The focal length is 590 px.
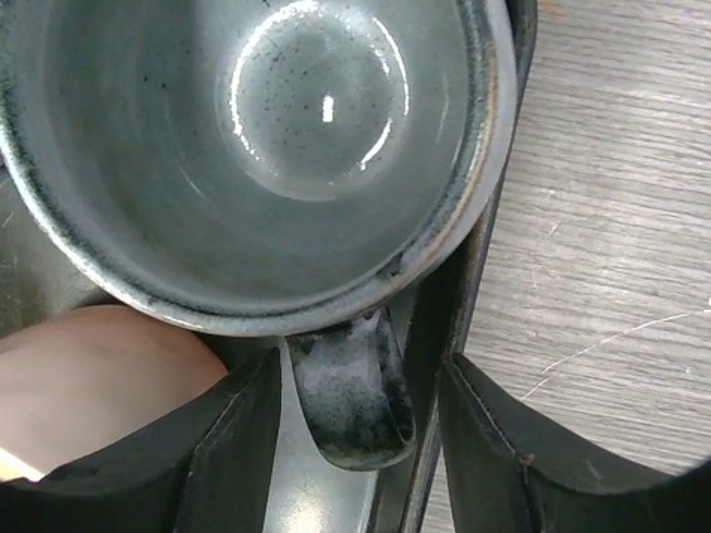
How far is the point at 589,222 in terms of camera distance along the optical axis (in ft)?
0.574

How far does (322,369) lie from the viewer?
0.373 ft

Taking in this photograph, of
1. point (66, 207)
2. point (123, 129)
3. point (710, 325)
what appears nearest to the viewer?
point (66, 207)

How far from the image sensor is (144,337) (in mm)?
169

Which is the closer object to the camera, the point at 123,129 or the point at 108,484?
the point at 108,484

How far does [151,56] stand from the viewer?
0.130 meters

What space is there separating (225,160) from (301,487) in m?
0.121

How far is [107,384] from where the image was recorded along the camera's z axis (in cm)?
14.4

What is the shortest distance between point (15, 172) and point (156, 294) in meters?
0.030

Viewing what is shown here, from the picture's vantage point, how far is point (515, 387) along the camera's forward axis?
0.190 m

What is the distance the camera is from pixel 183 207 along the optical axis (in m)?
0.132

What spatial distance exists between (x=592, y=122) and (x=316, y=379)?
0.112 m

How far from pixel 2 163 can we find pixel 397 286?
0.483 feet

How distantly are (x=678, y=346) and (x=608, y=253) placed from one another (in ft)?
0.127

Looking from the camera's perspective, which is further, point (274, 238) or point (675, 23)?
point (675, 23)

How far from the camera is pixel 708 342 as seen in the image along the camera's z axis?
0.592ft

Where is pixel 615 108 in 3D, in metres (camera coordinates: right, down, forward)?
(0.074, -0.045, 0.167)

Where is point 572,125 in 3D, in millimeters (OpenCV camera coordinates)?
(62, -41, 169)

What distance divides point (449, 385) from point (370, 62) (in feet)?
0.275

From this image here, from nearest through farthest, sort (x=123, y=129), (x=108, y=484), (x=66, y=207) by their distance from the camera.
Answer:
1. (x=108, y=484)
2. (x=66, y=207)
3. (x=123, y=129)

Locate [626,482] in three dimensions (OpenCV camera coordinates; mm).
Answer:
(32, 26, 68)

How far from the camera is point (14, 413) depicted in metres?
0.124

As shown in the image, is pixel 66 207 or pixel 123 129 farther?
pixel 123 129
